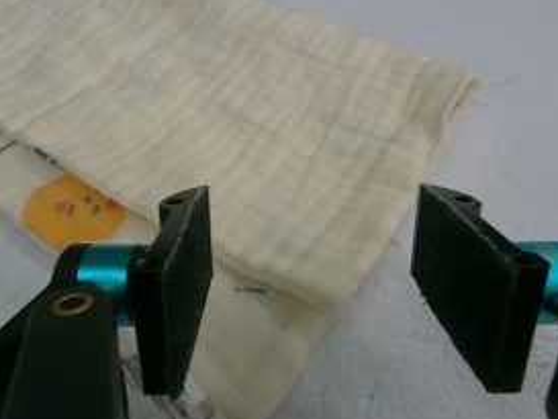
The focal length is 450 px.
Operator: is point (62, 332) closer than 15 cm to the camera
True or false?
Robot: True
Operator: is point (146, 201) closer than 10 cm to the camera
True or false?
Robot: False
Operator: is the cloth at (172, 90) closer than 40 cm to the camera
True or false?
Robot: True
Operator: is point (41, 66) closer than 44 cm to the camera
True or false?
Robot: True
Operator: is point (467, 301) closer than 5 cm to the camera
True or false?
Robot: False
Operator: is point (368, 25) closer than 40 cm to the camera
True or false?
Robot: True
